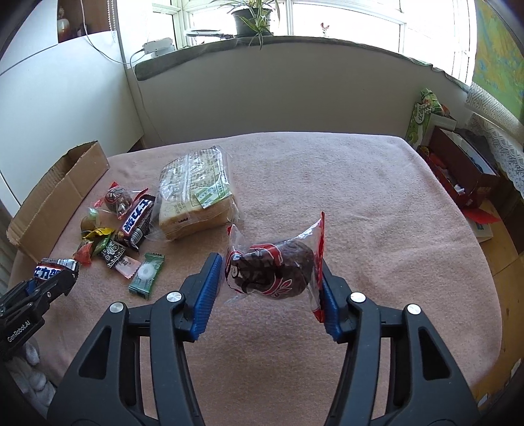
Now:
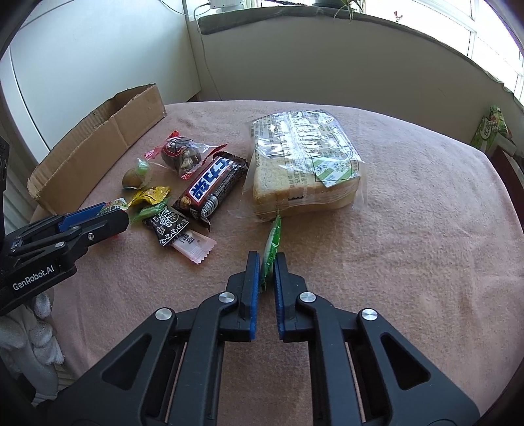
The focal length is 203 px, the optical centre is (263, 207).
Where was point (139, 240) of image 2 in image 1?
[95, 267]
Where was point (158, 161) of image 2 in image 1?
[103, 208]
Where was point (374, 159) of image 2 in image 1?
[265, 175]
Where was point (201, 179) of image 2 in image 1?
[130, 217]
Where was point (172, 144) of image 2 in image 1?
[110, 194]
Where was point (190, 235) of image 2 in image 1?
[125, 259]
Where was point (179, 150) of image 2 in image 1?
[115, 198]
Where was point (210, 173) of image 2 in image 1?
[135, 212]
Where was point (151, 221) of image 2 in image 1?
[102, 252]
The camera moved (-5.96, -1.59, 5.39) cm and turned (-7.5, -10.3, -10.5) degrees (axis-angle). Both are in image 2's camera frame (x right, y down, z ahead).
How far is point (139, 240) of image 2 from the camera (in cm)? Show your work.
Same point in image 1: (95, 267)
Lens distortion: too large to triangulate
Depth by eye ≈ 14.7 cm
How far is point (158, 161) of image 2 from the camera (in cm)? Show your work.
Same point in image 1: (103, 208)
Lens distortion: too large to triangulate
Depth by eye ≈ 21.4 cm
